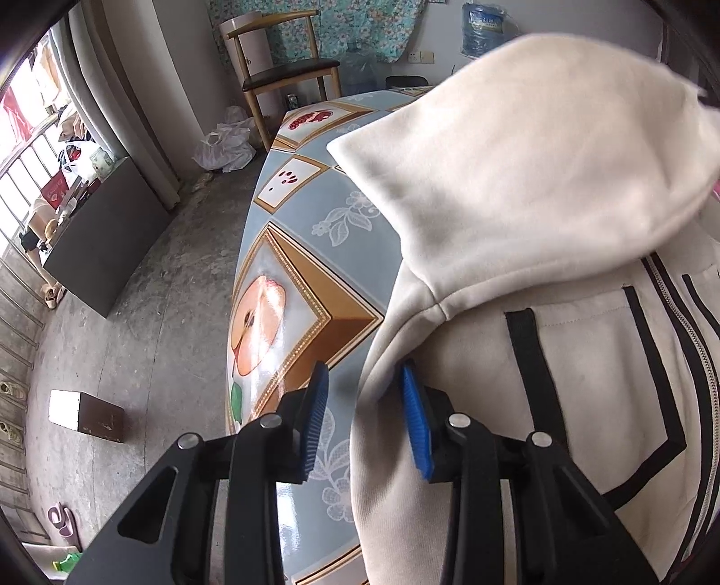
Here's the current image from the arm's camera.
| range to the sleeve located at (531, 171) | 13.3 centimetres. |
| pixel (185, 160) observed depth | 112.1 centimetres. |
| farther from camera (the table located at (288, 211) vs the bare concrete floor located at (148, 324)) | The bare concrete floor. |
